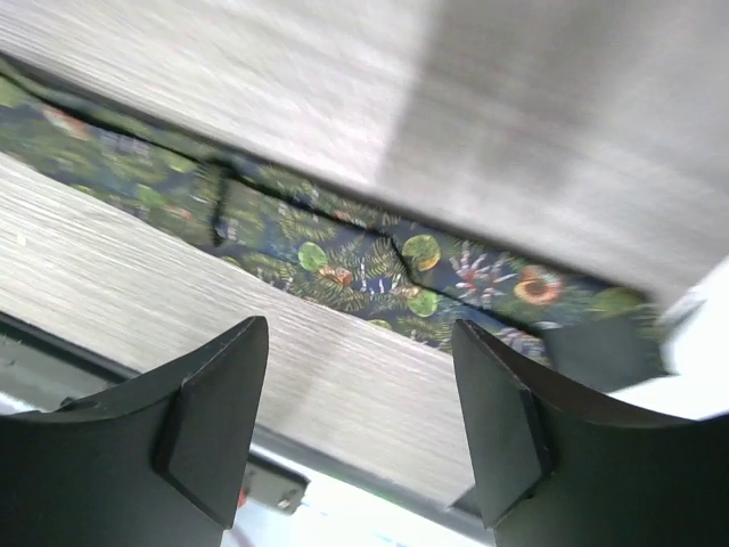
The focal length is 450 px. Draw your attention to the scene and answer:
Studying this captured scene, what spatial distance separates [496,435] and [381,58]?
5.37 inches

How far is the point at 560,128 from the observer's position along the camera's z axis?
164mm

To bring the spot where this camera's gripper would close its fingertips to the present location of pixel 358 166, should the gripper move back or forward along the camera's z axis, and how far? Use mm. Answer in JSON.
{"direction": "forward", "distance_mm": 46}

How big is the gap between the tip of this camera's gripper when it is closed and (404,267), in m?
0.07

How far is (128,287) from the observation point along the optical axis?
0.29 m

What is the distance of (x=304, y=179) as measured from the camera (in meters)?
0.21

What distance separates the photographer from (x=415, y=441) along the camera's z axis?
0.31 metres

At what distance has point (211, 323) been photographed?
291mm

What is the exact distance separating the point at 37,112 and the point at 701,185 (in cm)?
29.5

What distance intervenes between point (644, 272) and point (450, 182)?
92mm

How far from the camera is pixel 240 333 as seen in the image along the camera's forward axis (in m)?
0.12

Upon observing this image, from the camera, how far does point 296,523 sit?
0.45 meters

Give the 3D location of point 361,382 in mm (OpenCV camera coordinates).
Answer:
(-3, 70, 288)

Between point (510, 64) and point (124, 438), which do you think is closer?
point (124, 438)

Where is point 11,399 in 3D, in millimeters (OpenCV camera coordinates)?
(-362, 129, 452)

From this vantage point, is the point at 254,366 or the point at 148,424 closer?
the point at 148,424

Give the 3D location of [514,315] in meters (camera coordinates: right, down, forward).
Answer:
(0.073, 0.021, 0.219)

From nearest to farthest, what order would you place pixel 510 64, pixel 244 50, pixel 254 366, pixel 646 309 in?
pixel 254 366
pixel 510 64
pixel 244 50
pixel 646 309

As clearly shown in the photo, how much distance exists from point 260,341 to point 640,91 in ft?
0.50

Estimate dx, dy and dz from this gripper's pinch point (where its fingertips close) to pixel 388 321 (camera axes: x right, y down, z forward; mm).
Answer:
(15, 9, 94)

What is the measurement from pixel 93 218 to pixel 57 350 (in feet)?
0.59

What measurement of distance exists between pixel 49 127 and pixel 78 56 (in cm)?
4.1

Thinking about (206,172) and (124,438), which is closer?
(124,438)

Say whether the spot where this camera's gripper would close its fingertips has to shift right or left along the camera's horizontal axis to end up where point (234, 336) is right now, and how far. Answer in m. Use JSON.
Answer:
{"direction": "left", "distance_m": 0.033}

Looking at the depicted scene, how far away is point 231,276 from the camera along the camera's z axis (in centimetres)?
25.9

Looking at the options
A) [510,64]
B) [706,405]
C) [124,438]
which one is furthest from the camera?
[706,405]

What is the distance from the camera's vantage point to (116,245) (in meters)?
0.27
